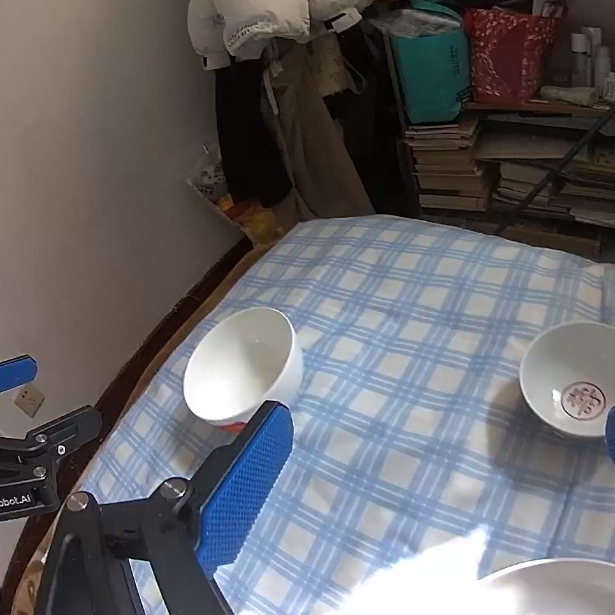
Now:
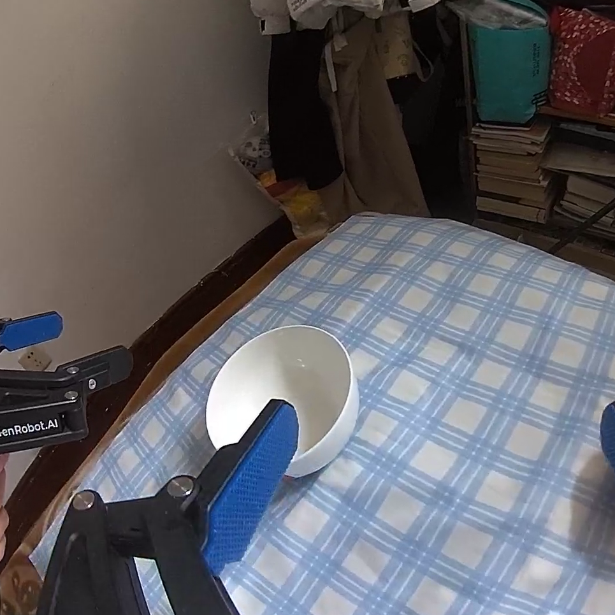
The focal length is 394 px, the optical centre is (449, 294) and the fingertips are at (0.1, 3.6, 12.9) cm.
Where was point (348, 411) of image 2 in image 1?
[291, 369]
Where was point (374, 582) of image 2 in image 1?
[327, 512]
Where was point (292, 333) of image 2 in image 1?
[248, 315]
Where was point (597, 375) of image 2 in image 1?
[506, 320]
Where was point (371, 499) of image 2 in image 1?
[319, 440]
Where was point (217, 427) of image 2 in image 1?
[195, 401]
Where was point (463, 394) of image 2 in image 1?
[391, 349]
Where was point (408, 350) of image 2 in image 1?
[346, 321]
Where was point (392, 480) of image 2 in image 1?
[335, 423]
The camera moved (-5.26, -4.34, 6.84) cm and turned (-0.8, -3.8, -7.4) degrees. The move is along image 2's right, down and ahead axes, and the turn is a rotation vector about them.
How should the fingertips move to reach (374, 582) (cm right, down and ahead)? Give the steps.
In image 1: (327, 512)
Lens distortion: too large to triangulate
Depth by eye ≈ 22.8 cm
Right of the camera ≈ -5.5 cm
Down from the camera ≈ 21.1 cm
From the fingertips = (right, down, depth) - fingertips = (-5.5, 21.1, 22.8) - (0.1, 3.6, 12.9) = (-5.6, 17.5, 9.9) cm
Between the fingers? no
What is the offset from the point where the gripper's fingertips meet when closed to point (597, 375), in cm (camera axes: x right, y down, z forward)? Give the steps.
In image 1: (506, 320)
Lens distortion: too large to triangulate
Depth by eye ≈ 33.8 cm
Right of the camera ≈ 13.6 cm
Down from the camera ≈ 7.4 cm
From the fingertips = (right, down, depth) - fingertips = (13.6, 7.4, 33.8) - (0.1, 3.6, 12.9) = (13.5, 3.8, 20.9) cm
Between the fingers? no
